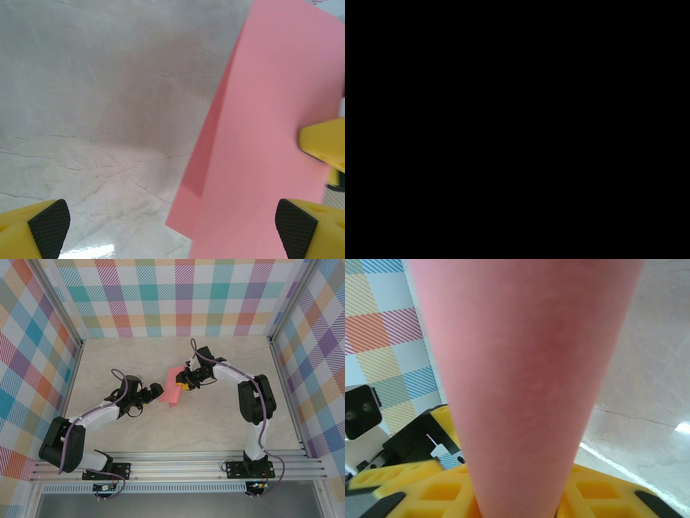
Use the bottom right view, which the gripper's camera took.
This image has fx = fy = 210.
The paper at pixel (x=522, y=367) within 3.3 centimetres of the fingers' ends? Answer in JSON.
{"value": false}
